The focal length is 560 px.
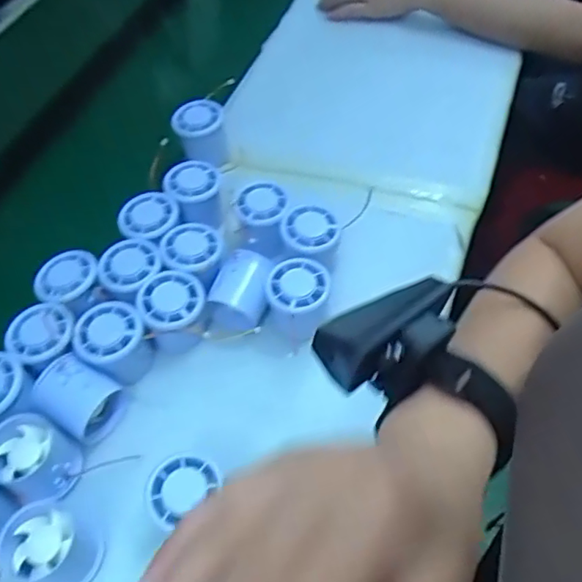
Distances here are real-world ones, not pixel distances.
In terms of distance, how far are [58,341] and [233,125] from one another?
33.0 cm

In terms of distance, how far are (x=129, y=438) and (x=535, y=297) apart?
363 millimetres

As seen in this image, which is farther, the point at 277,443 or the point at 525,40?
the point at 525,40

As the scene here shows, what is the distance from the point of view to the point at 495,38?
77.7 cm

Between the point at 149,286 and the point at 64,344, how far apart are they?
0.276 ft

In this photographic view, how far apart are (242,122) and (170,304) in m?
0.304

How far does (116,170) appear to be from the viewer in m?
1.372

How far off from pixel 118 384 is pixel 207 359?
3.34 inches

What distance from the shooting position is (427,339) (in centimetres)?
24.6

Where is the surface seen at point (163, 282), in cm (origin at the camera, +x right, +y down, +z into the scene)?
(-11.0, -0.7, 48.5)

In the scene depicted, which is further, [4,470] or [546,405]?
[4,470]

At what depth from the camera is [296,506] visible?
6.66 inches

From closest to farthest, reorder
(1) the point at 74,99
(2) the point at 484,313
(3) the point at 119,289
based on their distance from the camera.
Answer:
(2) the point at 484,313 → (3) the point at 119,289 → (1) the point at 74,99

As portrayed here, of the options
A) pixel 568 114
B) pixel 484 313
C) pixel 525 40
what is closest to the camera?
pixel 484 313

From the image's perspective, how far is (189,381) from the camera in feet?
1.680

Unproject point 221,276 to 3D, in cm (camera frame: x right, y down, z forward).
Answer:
(-6.2, -1.3, 49.9)

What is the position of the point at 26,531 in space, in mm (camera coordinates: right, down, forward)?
(-185, 168, 392)

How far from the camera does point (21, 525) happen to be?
1.293 ft

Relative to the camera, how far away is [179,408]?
513 millimetres

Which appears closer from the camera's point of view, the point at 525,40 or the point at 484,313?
the point at 484,313

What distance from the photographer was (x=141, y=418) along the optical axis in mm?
503

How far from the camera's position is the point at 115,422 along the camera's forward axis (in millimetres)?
482

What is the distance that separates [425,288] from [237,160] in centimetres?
44.4
